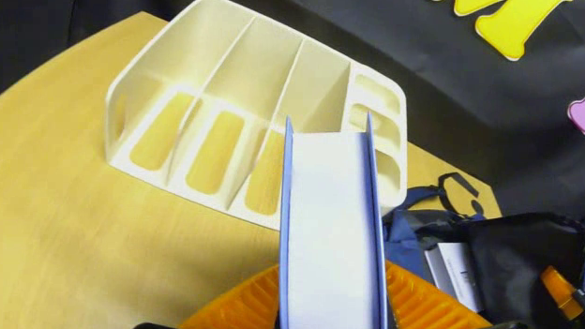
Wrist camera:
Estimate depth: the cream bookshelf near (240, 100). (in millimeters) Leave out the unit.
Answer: 489
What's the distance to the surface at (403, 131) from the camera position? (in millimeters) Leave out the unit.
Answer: 399
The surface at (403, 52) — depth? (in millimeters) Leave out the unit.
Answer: 539
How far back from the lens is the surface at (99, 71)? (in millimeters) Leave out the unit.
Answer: 426
